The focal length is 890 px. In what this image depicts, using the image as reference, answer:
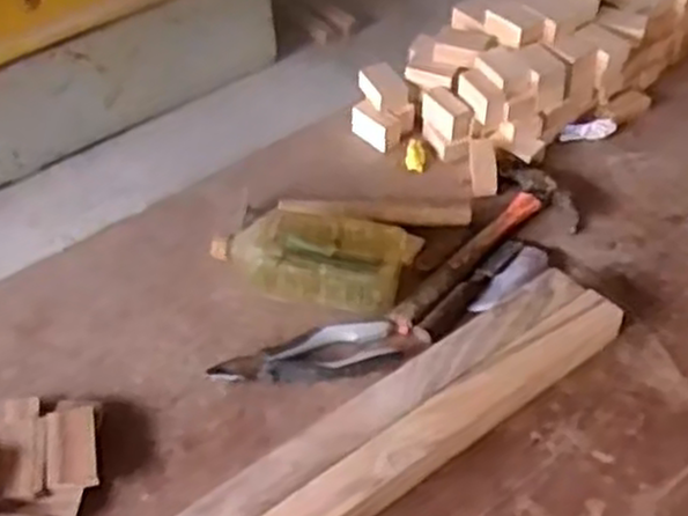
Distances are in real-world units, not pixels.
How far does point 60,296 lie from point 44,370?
117 mm

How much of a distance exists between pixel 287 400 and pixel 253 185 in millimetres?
313

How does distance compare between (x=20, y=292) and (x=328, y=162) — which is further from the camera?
(x=328, y=162)

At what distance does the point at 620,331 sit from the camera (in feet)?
3.07

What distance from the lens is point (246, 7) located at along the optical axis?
2.46 meters

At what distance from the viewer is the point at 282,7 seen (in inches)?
112.30

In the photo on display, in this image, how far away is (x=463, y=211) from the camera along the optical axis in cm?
105.1

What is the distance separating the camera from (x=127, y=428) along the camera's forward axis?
0.85 meters

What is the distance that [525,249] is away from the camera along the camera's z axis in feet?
3.36

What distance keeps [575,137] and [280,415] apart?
545mm

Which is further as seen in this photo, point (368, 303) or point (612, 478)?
point (368, 303)

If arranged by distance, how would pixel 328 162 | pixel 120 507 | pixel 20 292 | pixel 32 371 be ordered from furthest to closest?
pixel 328 162 → pixel 20 292 → pixel 32 371 → pixel 120 507

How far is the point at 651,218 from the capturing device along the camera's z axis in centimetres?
105.5

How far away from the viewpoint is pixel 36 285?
103.1cm

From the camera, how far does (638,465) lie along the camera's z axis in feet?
2.75

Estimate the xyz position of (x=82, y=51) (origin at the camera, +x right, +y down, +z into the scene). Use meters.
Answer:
(-0.659, -0.520, 2.233)

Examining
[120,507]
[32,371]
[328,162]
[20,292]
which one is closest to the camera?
[120,507]

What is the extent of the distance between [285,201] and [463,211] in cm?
21.4

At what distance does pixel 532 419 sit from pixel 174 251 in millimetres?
457

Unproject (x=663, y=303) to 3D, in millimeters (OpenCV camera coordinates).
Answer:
(340, 49, 969)

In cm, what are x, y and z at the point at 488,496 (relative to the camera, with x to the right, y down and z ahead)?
(13.1, 21.7, 81.8)

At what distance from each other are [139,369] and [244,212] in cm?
26.6

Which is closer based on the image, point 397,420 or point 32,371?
point 397,420
